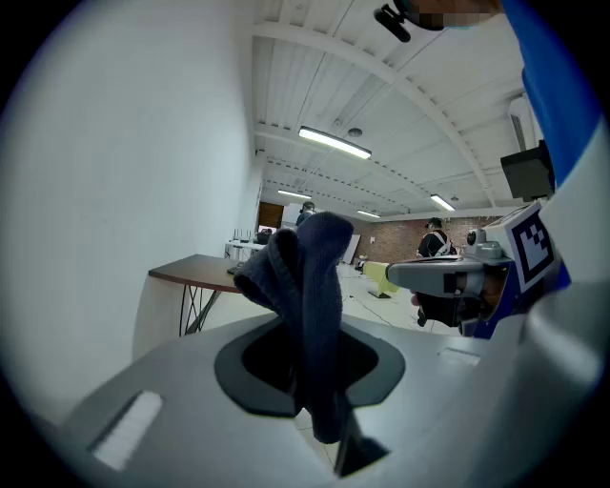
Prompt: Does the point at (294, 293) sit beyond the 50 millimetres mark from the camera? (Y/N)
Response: Y

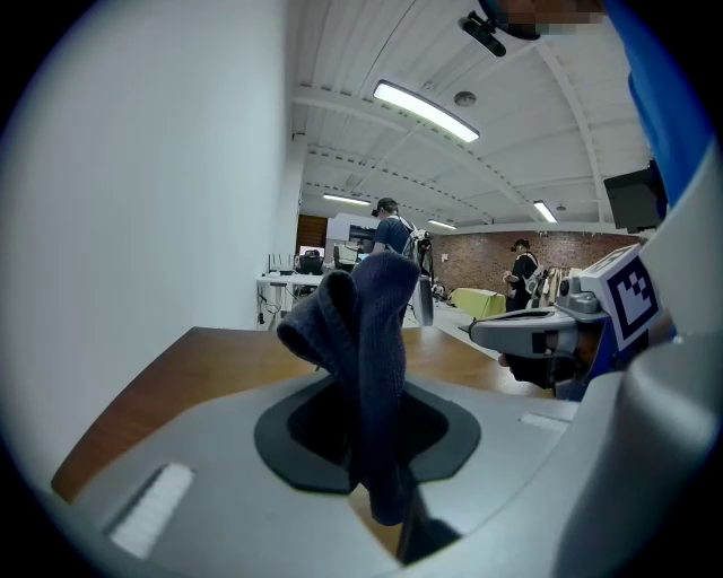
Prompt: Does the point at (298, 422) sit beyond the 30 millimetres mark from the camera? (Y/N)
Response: Y

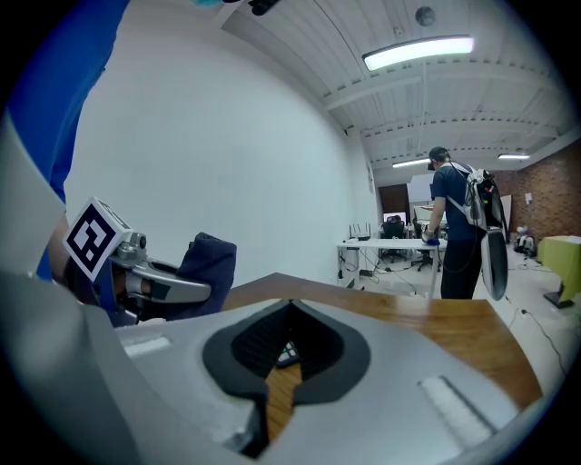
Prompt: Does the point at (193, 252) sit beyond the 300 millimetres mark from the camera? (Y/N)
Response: N

